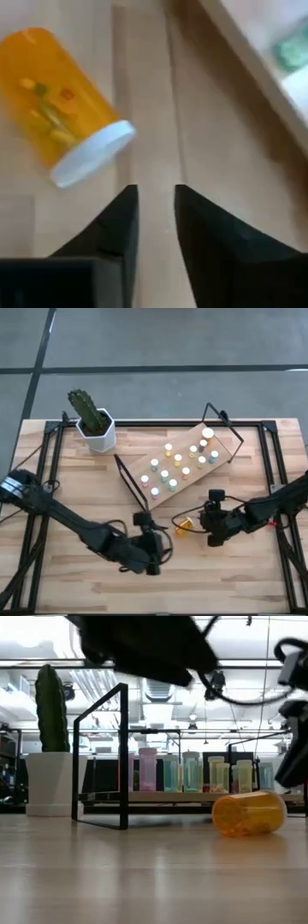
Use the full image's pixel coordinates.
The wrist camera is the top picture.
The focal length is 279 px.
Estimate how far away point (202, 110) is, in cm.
20.0
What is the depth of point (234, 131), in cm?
20.6
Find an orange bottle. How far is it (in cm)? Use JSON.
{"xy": [54, 114], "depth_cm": 12.1}
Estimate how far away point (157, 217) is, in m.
0.163
